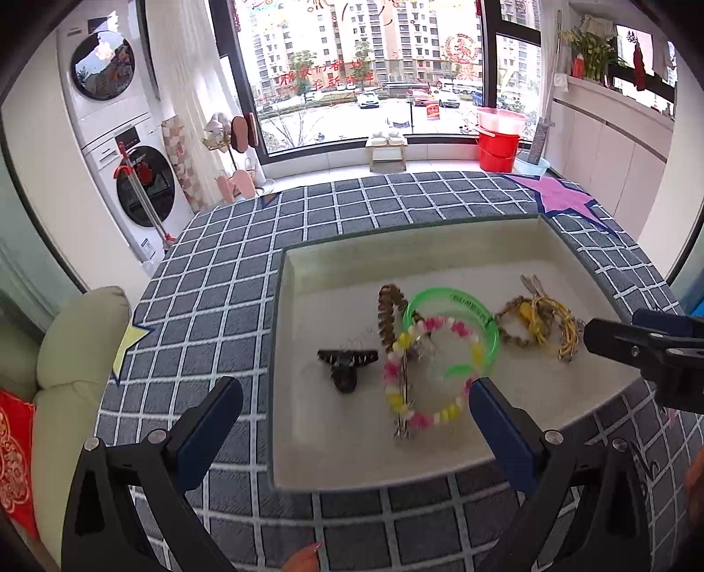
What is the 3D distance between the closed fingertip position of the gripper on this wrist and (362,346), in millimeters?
77

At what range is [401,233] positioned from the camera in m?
0.25

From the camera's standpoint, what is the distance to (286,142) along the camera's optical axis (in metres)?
1.74

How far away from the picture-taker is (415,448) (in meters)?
0.15

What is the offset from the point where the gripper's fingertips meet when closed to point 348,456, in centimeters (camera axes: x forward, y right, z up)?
(2.3, -0.4, -6.5)

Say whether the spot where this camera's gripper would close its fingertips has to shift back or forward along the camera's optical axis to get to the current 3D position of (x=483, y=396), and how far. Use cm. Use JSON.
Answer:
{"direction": "back", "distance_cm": 4.0}

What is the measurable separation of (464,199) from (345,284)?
224mm

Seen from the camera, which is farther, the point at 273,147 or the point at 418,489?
the point at 273,147

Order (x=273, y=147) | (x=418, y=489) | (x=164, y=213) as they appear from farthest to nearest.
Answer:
1. (x=273, y=147)
2. (x=164, y=213)
3. (x=418, y=489)

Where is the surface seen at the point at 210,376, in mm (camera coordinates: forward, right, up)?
(206, -126, -66)

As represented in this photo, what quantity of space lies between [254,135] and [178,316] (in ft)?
5.35

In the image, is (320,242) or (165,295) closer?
(320,242)

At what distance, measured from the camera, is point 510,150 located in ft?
4.56

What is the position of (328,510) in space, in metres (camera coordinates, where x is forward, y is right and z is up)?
(0.131, -0.016, -0.130)

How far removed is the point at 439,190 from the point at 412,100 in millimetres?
1720

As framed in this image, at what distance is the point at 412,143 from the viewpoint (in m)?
1.69

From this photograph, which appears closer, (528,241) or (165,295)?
(528,241)

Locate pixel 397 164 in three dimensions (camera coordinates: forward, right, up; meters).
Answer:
(1.699, 0.293, 0.943)

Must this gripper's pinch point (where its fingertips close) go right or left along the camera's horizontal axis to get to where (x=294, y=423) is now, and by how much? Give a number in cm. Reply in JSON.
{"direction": "left", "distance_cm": 4.1}

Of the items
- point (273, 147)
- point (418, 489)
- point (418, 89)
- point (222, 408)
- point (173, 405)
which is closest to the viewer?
point (222, 408)

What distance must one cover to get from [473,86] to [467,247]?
199.3cm

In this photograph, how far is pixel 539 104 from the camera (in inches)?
49.68

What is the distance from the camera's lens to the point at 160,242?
4.144 feet

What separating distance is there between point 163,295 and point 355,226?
264 millimetres

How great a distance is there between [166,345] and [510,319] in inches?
13.08

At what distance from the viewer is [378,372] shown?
18.9 cm

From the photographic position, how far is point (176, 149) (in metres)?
1.25
